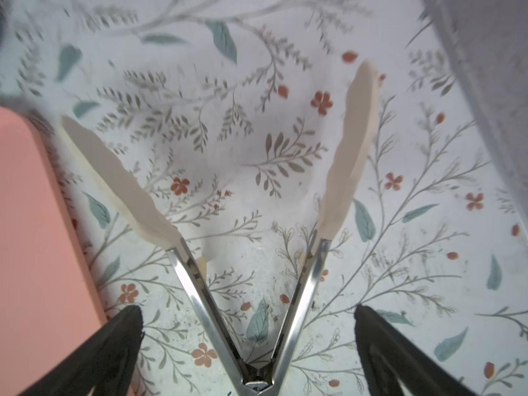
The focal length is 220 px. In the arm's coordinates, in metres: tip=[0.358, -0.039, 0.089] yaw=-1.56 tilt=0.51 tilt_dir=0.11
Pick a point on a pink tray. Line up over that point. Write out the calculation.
Pink tray: at (18, 310)
Spot straight below the gripper: (252, 265)
Error right in the picture ≈ -0.186 m
Error up in the picture ≈ -0.034 m
Picture right, in the arm's axes = (cos(yaw), sin(yaw)) = (cos(-1.56), sin(-1.56)) = (0.011, -1.000)
Picture up, in the arm's axes = (-sin(yaw), cos(yaw)) = (1.000, 0.011)
Move = error right × picture right + error up × picture up = -0.186 × (0.011, -1.000) + (-0.034) × (1.000, 0.011) = (-0.036, 0.186) m
Goal = tip + move = (0.358, -0.039) + (-0.036, 0.186) = (0.322, 0.147) m
Length of the move = √((-0.036)² + 0.186²) = 0.189 m
Lined up before moving (within 0.02 m)? 0.189 ≥ 0.02, so no
